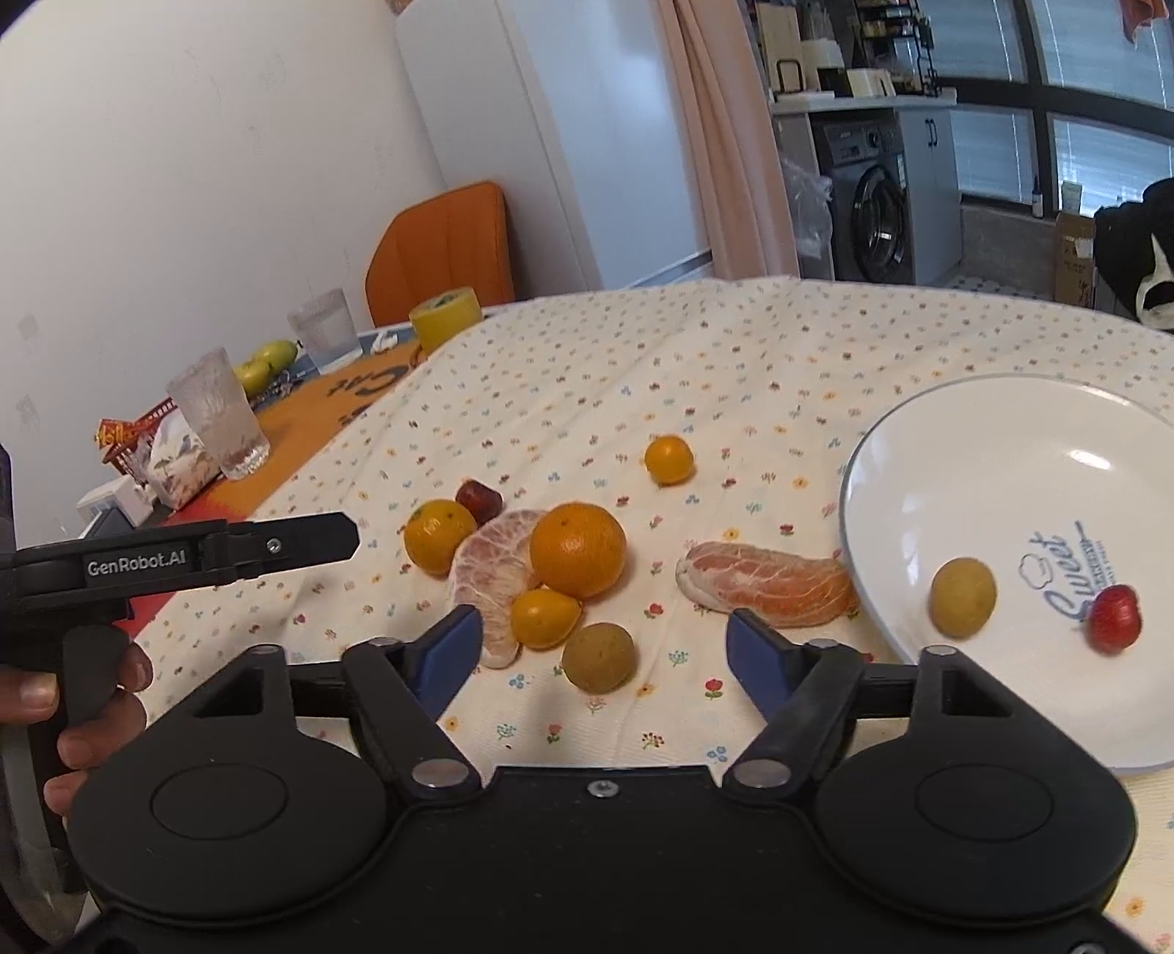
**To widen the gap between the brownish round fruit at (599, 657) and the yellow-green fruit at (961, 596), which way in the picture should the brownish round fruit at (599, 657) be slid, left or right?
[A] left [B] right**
A

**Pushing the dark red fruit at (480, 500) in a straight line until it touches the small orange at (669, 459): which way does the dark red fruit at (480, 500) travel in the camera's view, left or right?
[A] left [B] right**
B

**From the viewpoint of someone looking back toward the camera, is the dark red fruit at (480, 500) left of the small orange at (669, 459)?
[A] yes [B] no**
B

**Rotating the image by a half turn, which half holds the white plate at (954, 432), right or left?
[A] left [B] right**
A

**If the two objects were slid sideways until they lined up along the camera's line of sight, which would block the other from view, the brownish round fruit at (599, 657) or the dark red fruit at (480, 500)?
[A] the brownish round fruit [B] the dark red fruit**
A

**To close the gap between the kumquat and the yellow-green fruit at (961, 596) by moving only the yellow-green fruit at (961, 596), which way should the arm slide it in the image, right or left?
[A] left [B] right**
A

